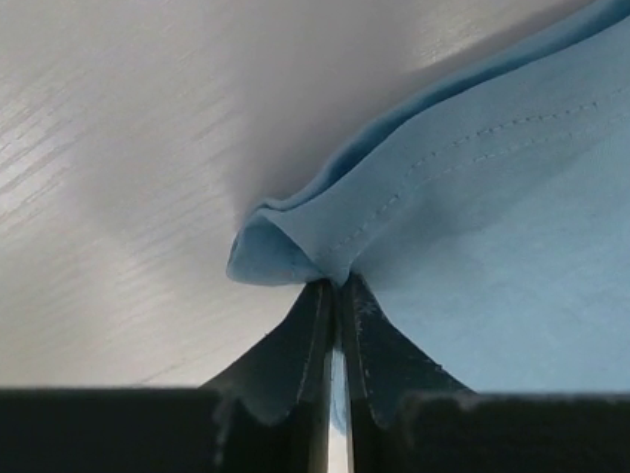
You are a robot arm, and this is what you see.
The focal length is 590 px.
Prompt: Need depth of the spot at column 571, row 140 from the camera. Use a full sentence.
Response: In this image, the depth of the spot at column 571, row 140 is roughly 12.2 centimeters.

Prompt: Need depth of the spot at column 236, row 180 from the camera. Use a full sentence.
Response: In this image, the depth of the spot at column 236, row 180 is roughly 13.3 centimeters.

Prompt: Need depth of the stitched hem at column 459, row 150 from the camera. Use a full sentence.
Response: In this image, the depth of the stitched hem at column 459, row 150 is roughly 12.5 centimeters.

